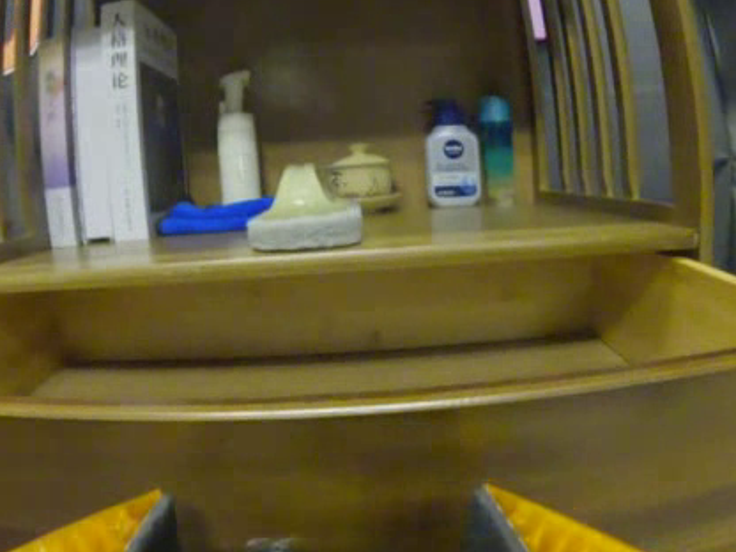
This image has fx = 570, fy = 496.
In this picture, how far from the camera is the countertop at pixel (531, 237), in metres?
0.353 metres
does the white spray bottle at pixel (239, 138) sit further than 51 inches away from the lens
no
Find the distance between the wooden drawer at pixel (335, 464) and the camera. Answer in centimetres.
14.6 centimetres
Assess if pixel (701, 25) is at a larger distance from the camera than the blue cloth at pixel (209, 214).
yes
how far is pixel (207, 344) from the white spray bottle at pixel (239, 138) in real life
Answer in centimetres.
28.0 centimetres
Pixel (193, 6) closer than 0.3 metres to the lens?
no
